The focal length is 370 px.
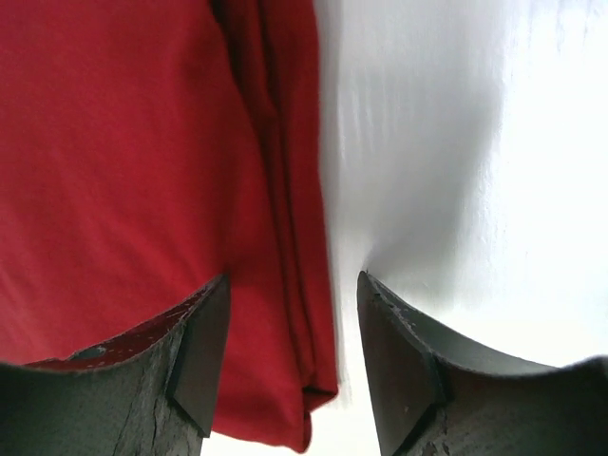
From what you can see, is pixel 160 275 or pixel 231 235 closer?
pixel 231 235

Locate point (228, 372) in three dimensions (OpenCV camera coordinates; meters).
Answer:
(-0.037, 0.069, 0.180)

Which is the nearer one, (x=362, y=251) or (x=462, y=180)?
(x=462, y=180)

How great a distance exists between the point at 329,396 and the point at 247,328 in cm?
5.8

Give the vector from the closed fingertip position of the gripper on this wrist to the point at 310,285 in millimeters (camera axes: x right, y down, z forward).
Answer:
(6, 2, 4)

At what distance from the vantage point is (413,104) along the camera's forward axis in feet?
0.37

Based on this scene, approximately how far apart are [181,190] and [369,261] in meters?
0.08

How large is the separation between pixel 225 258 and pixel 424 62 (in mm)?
97

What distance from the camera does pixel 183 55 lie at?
11.6cm

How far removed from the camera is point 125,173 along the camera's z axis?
0.15 m

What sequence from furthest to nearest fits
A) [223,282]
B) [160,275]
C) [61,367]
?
[160,275] > [223,282] > [61,367]

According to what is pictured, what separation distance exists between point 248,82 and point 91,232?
0.10 meters

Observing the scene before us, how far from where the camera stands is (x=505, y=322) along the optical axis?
13.7 cm

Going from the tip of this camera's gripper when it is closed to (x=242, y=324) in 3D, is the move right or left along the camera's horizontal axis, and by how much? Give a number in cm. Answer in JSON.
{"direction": "left", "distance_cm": 2.3}

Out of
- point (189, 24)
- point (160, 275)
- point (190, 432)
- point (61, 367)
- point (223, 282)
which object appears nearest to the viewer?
point (61, 367)

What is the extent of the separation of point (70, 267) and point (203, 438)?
0.12 m

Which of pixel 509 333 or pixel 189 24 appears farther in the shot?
pixel 509 333

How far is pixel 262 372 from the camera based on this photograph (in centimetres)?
17.2

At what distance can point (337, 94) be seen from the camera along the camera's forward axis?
12.0cm

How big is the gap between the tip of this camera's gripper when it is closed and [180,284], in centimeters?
5.0

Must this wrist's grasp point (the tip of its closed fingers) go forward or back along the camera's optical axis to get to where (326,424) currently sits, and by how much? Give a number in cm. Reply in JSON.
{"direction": "forward", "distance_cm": 5.6}

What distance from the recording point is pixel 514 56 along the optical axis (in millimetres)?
99

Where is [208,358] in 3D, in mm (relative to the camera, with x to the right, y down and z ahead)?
(-28, 37, 109)

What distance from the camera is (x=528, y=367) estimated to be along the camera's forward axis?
0.06 m

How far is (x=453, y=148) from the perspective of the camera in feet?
0.38

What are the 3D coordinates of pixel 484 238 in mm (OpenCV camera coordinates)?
(61, 3, 125)

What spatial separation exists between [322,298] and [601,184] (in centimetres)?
10.2
